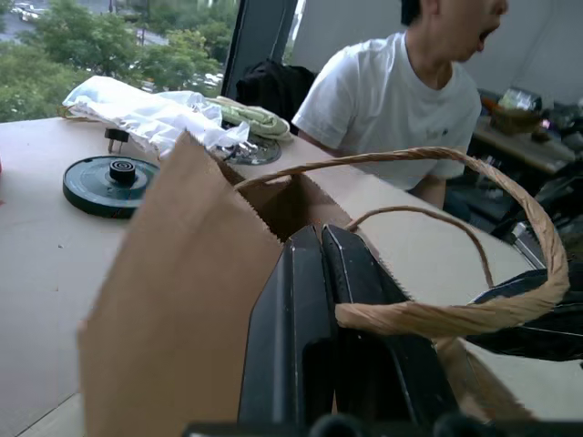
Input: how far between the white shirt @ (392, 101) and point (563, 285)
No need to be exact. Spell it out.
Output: Eighty-eight centimetres
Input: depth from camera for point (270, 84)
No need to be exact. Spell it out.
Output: Ninety-seven centimetres
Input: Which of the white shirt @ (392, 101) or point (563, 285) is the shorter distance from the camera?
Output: Point (563, 285)
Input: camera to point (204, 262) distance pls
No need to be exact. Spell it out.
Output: Fourteen centimetres
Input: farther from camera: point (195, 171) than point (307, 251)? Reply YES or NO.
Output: YES
